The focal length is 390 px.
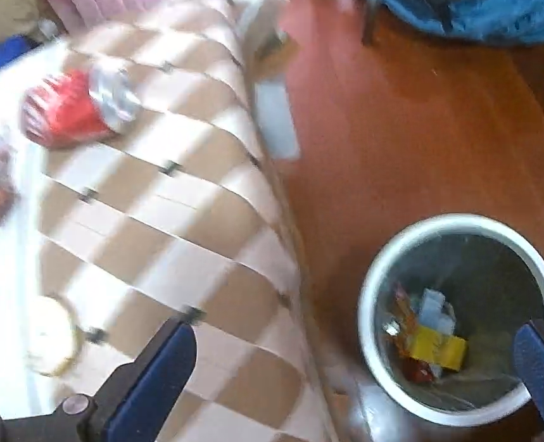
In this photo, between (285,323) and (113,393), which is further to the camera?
(285,323)

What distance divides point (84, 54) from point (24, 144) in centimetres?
12.5

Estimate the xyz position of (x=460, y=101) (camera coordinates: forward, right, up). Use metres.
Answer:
(0.789, 0.426, 0.280)

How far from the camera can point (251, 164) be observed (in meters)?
0.321

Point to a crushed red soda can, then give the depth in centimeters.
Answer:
(76, 104), 30.3 centimeters

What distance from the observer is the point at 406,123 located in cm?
79.0

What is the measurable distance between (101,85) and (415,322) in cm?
53.4

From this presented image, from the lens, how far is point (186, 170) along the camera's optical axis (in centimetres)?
31.2

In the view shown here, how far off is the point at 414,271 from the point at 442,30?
2.003ft

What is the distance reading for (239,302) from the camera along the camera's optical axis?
268 millimetres

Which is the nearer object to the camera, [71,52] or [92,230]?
[92,230]

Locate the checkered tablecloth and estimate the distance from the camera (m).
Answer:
[171, 235], 0.293 m

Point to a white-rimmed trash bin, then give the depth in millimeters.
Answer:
(381,260), 424 millimeters

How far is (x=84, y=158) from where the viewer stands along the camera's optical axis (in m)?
0.335

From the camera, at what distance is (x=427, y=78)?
0.824 metres

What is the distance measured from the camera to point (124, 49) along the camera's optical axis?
38.5 cm

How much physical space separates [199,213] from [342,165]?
1.752 feet

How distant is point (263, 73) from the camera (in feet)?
1.839

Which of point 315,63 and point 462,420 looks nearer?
point 462,420

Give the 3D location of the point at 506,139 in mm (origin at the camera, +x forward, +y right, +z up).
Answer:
(735, 514, 183)

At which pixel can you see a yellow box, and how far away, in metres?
[439,348], 0.551 metres
